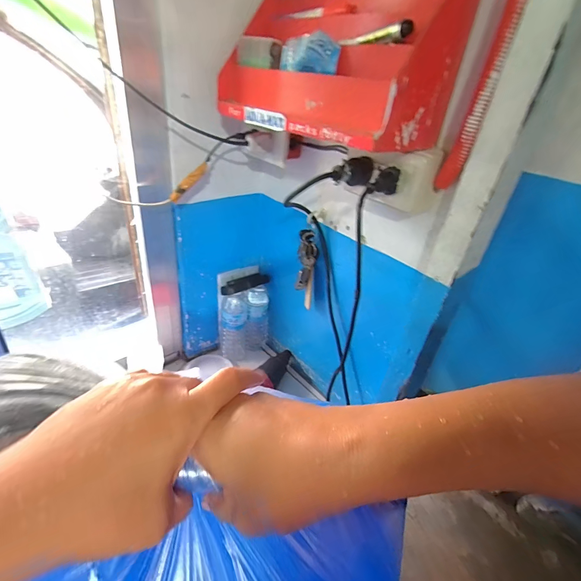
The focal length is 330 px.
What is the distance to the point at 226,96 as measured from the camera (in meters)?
0.514

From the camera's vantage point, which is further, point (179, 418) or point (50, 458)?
point (179, 418)

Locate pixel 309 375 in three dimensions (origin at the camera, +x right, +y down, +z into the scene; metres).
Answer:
(0.045, 0.202, 0.788)

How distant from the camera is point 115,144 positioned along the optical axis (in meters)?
0.501

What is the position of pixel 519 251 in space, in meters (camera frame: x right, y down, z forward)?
(1.024, -0.175, 1.487)

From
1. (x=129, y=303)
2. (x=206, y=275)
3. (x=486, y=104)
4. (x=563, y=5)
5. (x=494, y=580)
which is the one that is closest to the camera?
(x=563, y=5)

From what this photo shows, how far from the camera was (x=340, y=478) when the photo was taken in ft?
0.530

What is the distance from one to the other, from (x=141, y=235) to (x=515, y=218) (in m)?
1.498

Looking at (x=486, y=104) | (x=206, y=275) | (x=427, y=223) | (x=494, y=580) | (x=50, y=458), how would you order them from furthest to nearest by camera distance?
(x=494, y=580) → (x=206, y=275) → (x=427, y=223) → (x=486, y=104) → (x=50, y=458)

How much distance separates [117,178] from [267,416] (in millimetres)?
491

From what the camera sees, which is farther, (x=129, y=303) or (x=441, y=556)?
(x=441, y=556)

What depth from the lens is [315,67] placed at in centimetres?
39.3

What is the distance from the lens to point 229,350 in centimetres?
82.2

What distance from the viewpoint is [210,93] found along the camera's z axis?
525mm

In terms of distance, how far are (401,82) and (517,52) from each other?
4.27 inches

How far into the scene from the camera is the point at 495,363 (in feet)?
5.713

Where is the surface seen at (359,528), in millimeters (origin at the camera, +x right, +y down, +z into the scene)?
(43, 148, 206)

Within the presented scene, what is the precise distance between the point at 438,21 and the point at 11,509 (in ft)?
1.516

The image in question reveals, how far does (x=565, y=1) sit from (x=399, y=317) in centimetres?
38.2

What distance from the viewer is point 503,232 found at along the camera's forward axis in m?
1.504

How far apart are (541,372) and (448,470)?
1.812 meters

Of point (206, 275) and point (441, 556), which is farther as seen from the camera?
point (441, 556)

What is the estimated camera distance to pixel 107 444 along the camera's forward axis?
0.161m
